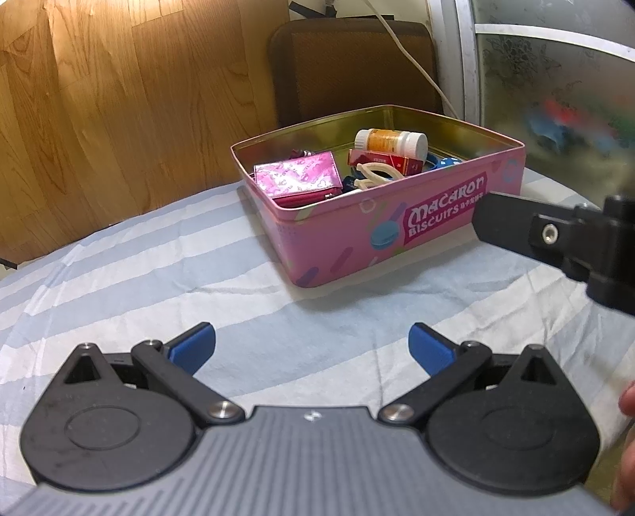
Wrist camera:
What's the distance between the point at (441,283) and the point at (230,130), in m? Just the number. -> 0.423
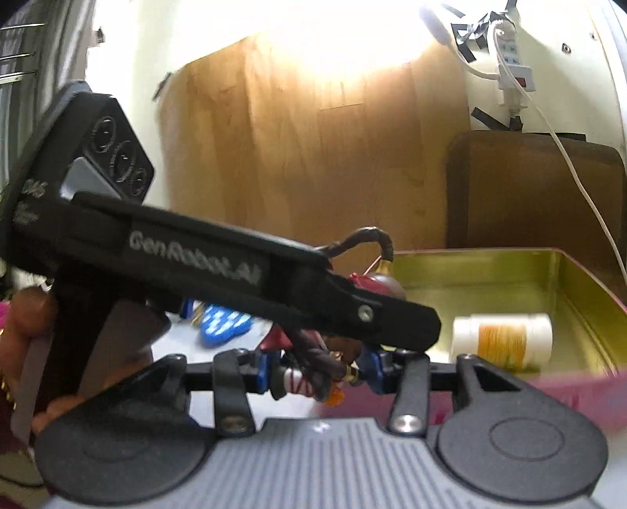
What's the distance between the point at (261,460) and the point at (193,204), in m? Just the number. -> 0.709
